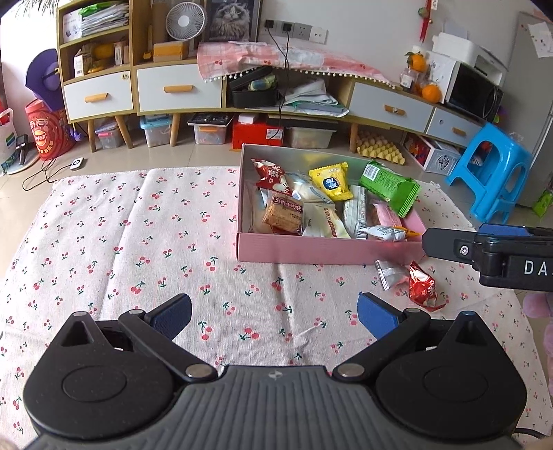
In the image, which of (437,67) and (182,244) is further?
(437,67)

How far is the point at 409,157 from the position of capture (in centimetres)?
131.2

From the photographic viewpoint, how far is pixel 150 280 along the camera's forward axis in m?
0.248

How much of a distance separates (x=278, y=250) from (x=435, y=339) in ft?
0.670

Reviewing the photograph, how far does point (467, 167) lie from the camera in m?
1.060

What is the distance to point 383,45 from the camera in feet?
3.201

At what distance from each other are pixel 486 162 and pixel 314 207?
153.4cm

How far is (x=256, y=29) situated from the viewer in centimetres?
90.0

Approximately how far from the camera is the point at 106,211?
30.9 centimetres

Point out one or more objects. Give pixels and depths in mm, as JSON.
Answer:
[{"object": "pink box", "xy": [321, 250], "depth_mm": 276}, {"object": "cherry-print cloth", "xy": [121, 235], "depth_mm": 283}, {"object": "yellow pack", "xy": [331, 180], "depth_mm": 366}, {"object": "green pack", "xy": [389, 185], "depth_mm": 337}, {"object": "blue stool", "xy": [487, 169], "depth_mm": 1121}, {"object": "low cabinet", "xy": [179, 88], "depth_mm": 848}]

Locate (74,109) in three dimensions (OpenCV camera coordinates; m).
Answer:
(-0.898, -0.565, 0.785)

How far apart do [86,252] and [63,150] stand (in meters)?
1.207

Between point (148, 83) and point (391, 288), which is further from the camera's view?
point (148, 83)

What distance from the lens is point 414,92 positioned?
97.8cm

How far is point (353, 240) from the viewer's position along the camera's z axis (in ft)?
0.879

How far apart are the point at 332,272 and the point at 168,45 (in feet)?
3.281

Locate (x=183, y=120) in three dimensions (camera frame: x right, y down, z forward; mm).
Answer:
(-411, -518, 1036)

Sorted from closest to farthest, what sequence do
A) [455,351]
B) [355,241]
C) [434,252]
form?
[455,351] → [434,252] → [355,241]
